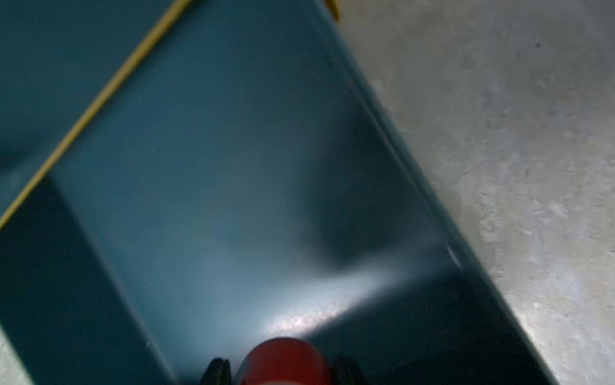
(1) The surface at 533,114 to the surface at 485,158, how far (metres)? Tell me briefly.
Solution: From the surface at 533,114 to the surface at 485,158 it is 0.020 metres.
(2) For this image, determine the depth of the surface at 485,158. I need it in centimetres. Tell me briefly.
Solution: Measured from the camera, the surface at 485,158 is 12.4 centimetres away.
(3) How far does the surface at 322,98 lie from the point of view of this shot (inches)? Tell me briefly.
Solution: From where the picture was taken, the surface at 322,98 is about 5.1 inches away.
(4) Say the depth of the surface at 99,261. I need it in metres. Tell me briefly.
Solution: The camera sees the surface at 99,261 at a depth of 0.164 metres.
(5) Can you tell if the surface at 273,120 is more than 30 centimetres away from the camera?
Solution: no
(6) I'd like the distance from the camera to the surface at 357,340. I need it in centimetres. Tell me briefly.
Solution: The surface at 357,340 lies at roughly 14.0 centimetres from the camera.
